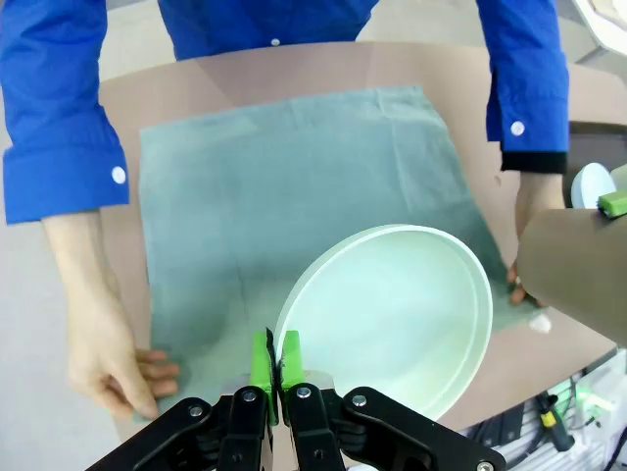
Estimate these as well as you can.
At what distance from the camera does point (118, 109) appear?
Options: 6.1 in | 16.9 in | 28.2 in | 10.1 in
16.9 in

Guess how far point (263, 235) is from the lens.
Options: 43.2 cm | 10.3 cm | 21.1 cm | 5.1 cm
43.2 cm

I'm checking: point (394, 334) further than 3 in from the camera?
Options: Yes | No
Yes

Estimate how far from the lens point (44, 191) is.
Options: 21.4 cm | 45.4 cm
21.4 cm

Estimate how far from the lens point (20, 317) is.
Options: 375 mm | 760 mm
760 mm

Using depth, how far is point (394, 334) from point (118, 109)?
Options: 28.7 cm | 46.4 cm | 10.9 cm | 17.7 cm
46.4 cm

